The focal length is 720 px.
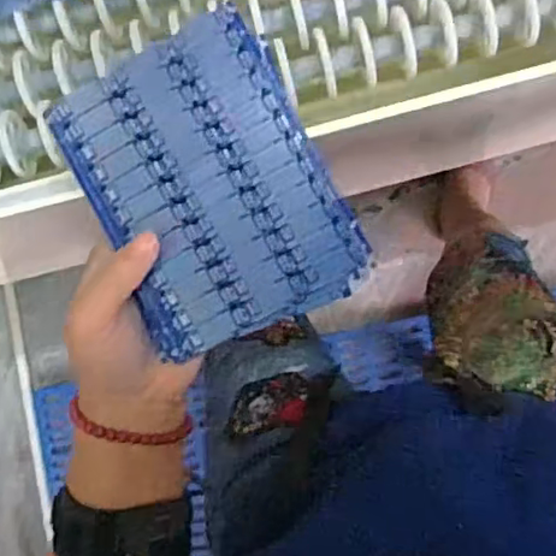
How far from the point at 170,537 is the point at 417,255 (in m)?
1.006

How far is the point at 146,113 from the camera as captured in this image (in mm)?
359

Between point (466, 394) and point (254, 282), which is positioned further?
point (466, 394)

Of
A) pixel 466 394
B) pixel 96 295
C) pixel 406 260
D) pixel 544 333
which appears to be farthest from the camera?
pixel 406 260

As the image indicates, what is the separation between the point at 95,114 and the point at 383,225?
1.044 m

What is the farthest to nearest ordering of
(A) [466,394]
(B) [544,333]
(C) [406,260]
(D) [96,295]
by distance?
(C) [406,260] > (B) [544,333] > (A) [466,394] > (D) [96,295]

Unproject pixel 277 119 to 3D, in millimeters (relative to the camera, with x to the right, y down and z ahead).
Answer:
(0, -79, 355)

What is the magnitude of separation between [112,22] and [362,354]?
0.962m

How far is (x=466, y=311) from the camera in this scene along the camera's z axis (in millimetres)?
748

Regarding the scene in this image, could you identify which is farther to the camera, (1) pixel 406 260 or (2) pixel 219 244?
(1) pixel 406 260

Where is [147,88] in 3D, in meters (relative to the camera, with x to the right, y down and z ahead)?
(-0.065, -0.095, 0.358)

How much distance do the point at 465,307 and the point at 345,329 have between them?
591mm

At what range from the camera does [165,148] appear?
0.360m

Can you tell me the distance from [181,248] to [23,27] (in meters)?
0.184

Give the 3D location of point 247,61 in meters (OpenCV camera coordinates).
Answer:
(-0.015, -0.107, 0.353)

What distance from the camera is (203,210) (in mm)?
361

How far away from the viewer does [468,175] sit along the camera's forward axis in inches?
52.16

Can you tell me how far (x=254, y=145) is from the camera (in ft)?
1.168

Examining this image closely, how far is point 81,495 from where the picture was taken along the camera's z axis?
400 mm

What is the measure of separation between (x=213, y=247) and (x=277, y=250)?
0.032 meters

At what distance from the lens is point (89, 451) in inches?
15.45

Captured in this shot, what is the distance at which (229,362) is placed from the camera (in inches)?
30.97

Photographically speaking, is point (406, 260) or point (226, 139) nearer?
point (226, 139)
